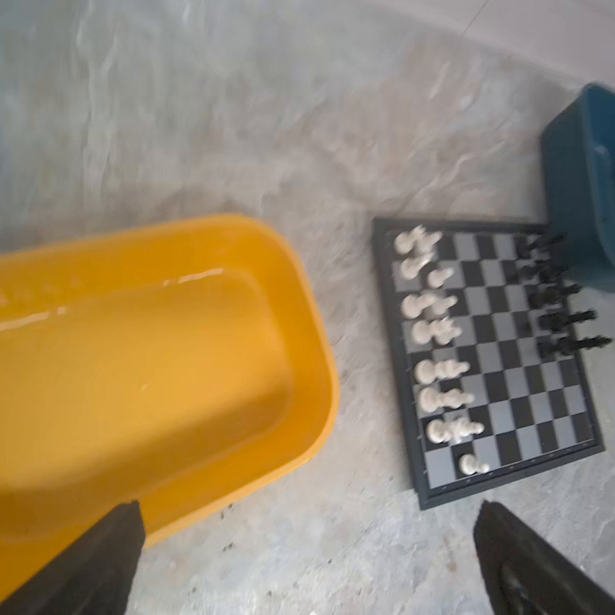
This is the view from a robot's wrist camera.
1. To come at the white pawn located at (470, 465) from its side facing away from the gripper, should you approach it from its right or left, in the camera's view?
Right.
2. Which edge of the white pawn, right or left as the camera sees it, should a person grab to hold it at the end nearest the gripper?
Left.
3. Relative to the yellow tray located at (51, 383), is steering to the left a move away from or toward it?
Toward.
